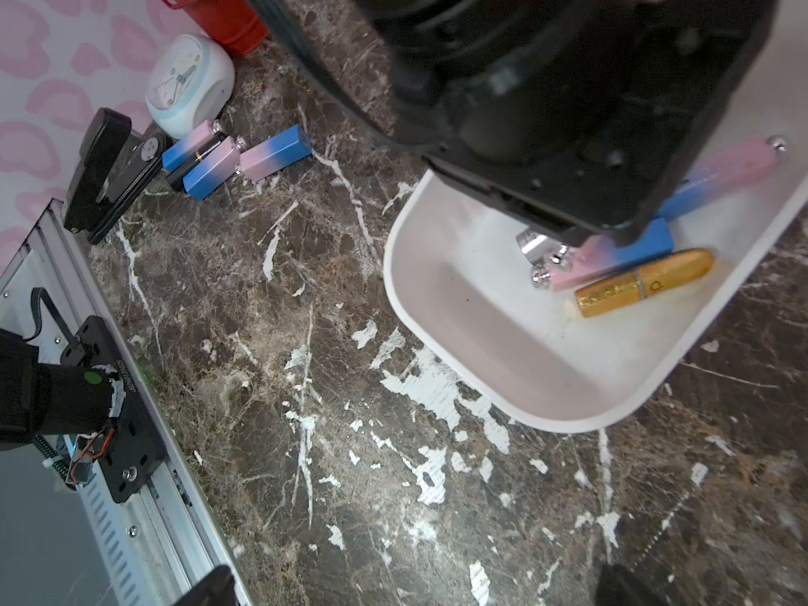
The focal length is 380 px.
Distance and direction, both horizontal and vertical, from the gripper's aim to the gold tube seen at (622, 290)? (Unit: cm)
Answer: right 12.3 cm; up 1.0 cm
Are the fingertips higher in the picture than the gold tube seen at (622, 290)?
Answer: no
